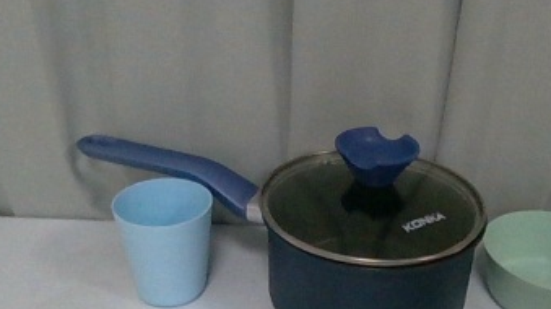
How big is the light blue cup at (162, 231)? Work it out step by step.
Actual span ≈ 10.4 cm
Edges: (162, 178), (162, 306)
Span in pixels = 306 - 178 = 128 px
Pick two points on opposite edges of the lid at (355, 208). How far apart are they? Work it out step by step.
Actual span ≈ 16.5 cm
Edges: (263, 200), (484, 221)
Span in pixels = sqrt((484 - 263)^2 + (221 - 200)^2) = 222 px
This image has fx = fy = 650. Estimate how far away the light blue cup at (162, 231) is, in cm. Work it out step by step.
Distance = focal length * actual span / span in pixels = 650 * 10.4 / 128 = 52.8 cm
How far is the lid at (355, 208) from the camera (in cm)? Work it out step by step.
Distance = focal length * actual span / span in pixels = 650 * 16.5 / 222 = 48.3 cm
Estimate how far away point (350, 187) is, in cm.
50.4
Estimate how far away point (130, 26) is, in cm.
50.1
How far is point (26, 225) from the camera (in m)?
0.627
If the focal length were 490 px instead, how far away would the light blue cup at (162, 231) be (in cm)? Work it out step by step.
Distance = focal length * actual span / span in pixels = 490 * 10.4 / 128 = 39.8 cm
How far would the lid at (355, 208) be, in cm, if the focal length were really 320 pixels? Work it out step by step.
Distance = focal length * actual span / span in pixels = 320 * 16.5 / 222 = 23.8 cm
